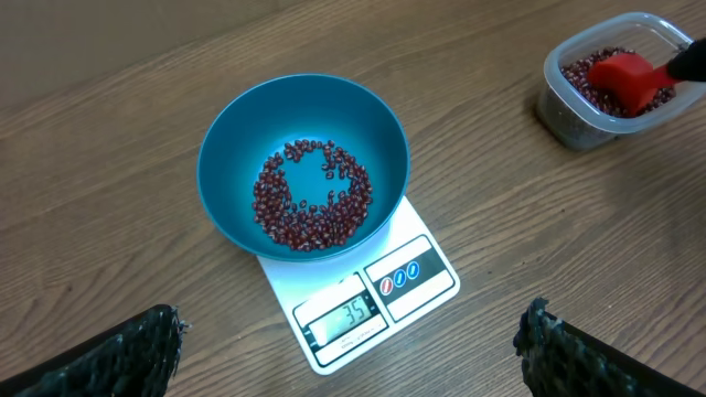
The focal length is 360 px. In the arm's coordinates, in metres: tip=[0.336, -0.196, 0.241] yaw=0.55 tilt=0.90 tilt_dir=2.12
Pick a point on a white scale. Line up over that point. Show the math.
White scale: pixel (410, 274)
Going straight down, the gripper lands at: (350, 356)
Offset right in the image ≈ 0.055 m
Offset up in the image ≈ 0.070 m
Image right, in the arm's axes = (cos(yaw), sin(yaw)) = (cos(0.55), sin(0.55)) = (0.853, 0.523)
Image up, in the arm's axes = (-sin(yaw), cos(yaw)) = (-0.523, 0.853)
Move = offset right * image right + offset up * image up = 0.055 * (0.853, 0.523) + 0.070 * (-0.523, 0.853) = (0.010, 0.088) m
New position = tip + move = (0.336, -0.196) + (0.010, 0.088) = (0.346, -0.108) m
Length of the move = sqrt(0.010^2 + 0.088^2) = 0.089 m
Lined up to begin with (within 0.02 m)? 0.089 >= 0.02, so no
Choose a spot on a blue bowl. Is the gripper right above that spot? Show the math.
Blue bowl: pixel (244, 145)
Going straight down, the gripper lands at: (350, 356)
Offset right in the image ≈ -0.100 m
Offset up in the image ≈ 0.175 m
Image right, in the arm's axes = (cos(yaw), sin(yaw)) = (cos(0.55), sin(0.55)) = (0.853, 0.523)
Image up, in the arm's axes = (-sin(yaw), cos(yaw)) = (-0.523, 0.853)
Move = offset right * image right + offset up * image up = -0.100 * (0.853, 0.523) + 0.175 * (-0.523, 0.853) = (-0.177, 0.097) m
New position = tip + move = (0.336, -0.196) + (-0.177, 0.097) = (0.159, -0.099) m
Length of the move = sqrt((-0.177)^2 + 0.097^2) = 0.202 m
Lined up (within 0.02 m)? 0.202 >= 0.02, so no
